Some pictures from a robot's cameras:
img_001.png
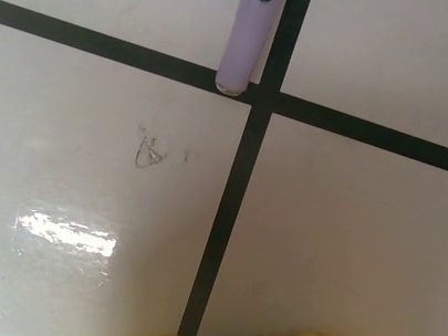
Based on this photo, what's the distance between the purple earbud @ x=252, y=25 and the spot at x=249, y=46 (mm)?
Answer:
3 mm
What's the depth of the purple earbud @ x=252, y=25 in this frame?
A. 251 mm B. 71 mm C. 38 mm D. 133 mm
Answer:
B.
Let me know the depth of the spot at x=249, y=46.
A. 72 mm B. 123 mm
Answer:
A.
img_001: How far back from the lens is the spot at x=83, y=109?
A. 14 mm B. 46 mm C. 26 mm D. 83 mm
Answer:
D.
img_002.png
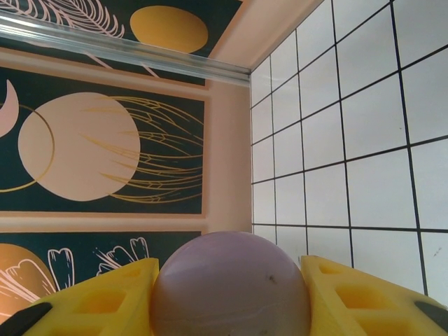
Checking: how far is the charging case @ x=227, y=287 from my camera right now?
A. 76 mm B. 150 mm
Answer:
A.
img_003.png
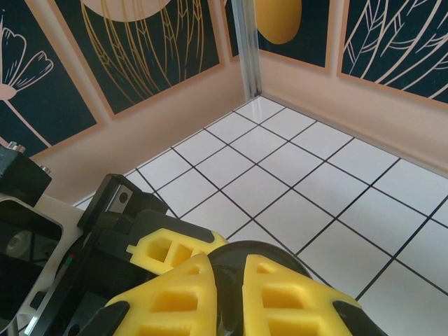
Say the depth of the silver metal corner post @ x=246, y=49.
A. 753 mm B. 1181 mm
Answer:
A.
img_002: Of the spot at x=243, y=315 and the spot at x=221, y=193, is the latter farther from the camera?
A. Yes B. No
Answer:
A.
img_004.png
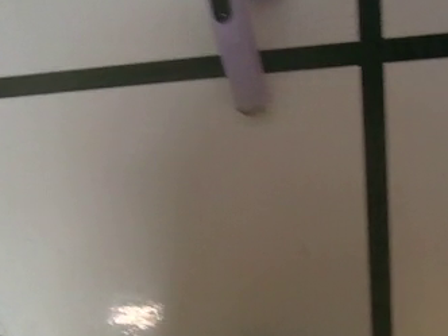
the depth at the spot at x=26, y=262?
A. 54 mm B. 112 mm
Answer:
B.
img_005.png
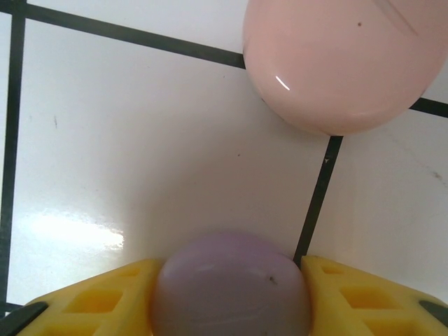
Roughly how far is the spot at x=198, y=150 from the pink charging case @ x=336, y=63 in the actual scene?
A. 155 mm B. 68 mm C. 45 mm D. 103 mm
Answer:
C.
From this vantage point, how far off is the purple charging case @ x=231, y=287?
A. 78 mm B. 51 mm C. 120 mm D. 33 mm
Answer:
A.
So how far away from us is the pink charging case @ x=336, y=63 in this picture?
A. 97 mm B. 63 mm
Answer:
B.
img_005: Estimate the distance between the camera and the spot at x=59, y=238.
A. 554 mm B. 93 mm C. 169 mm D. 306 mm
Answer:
B.
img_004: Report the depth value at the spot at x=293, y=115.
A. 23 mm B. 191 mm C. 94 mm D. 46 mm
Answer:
C.
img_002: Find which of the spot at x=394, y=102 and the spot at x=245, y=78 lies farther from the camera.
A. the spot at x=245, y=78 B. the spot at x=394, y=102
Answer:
A.
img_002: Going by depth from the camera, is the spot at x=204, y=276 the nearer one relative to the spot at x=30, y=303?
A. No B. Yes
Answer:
B.
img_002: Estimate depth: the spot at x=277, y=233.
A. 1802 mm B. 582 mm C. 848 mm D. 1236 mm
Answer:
B.
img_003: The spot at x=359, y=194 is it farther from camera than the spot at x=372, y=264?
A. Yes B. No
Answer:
A.
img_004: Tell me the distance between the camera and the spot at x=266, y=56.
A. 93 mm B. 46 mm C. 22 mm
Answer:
A.
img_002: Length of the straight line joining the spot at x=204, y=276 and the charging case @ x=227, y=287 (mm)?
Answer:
7 mm
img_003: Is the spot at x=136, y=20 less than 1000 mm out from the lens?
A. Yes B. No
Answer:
A.
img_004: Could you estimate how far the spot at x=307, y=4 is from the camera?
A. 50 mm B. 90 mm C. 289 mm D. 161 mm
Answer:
B.
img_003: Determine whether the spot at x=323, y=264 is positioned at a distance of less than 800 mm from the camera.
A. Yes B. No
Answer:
A.
